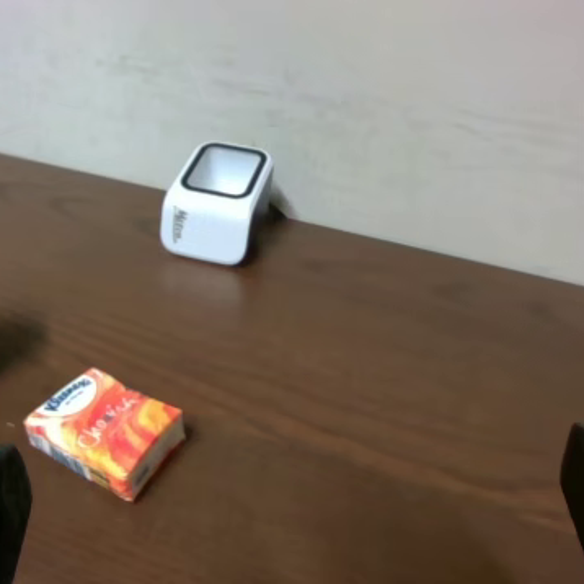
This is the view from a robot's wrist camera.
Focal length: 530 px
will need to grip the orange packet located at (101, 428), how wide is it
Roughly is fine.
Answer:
Roughly 2 in.
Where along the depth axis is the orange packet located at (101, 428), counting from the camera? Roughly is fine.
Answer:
I'd estimate 11 in.
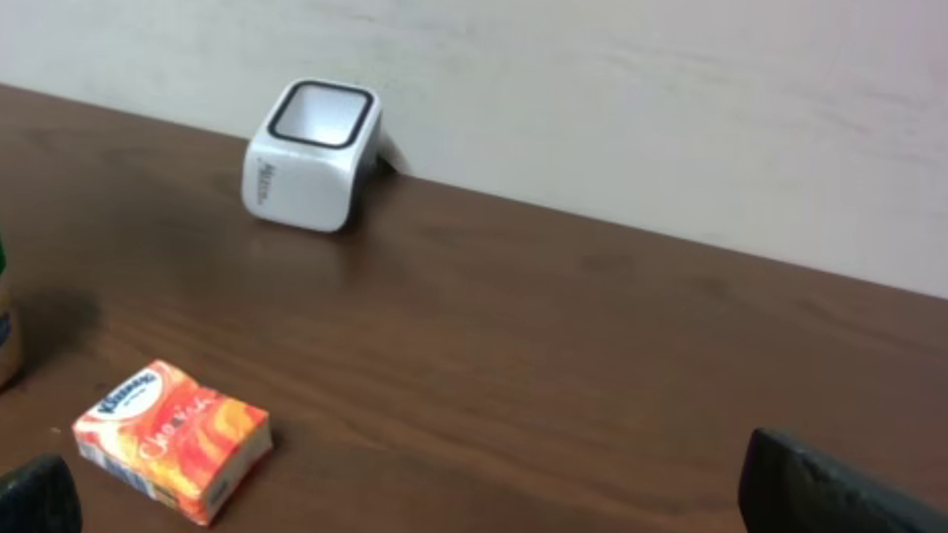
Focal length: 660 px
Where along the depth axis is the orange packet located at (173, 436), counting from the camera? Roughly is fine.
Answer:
I'd estimate 11 in.
